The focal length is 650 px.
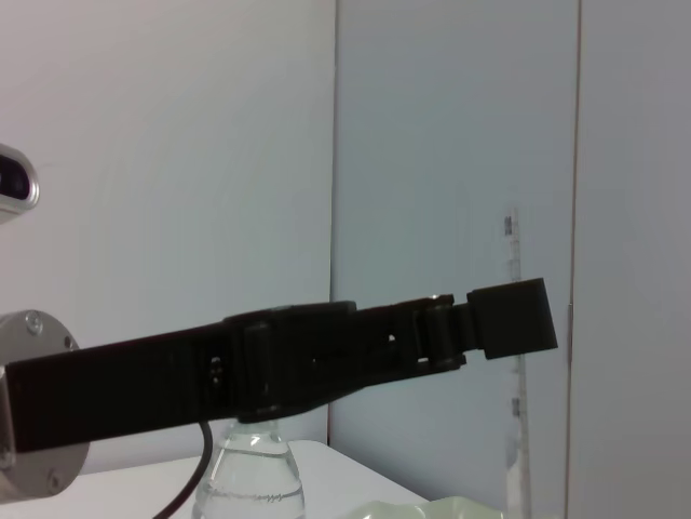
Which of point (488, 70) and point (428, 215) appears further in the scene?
point (428, 215)

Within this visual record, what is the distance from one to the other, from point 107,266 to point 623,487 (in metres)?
0.538

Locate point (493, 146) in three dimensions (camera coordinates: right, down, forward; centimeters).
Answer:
(12.9, -10.5, 60.1)

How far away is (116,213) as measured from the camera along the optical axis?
0.710m

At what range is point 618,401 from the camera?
0.489m

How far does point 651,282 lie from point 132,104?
1.788 feet

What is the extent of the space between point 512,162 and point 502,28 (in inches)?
4.82

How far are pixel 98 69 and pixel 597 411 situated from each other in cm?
58.4

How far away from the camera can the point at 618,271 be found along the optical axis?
19.20 inches

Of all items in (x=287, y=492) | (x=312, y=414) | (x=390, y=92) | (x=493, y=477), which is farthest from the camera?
(x=312, y=414)

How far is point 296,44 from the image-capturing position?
32.13 inches

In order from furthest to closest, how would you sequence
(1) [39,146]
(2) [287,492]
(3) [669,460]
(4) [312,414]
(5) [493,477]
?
1. (4) [312,414]
2. (1) [39,146]
3. (5) [493,477]
4. (3) [669,460]
5. (2) [287,492]

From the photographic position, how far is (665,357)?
0.456m

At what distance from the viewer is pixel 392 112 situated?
74.1 centimetres

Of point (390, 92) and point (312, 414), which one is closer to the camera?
point (390, 92)

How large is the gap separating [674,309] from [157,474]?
1.761 feet

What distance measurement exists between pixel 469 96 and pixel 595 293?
9.21 inches

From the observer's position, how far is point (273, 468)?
34.3 cm

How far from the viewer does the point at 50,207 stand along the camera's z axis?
676mm

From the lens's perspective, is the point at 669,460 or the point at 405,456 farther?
the point at 405,456

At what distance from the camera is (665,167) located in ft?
1.494

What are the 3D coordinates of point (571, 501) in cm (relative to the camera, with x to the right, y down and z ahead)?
(17.5, 19.2, 52.7)

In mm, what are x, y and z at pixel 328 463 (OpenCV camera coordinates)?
(-28, 233, 757)
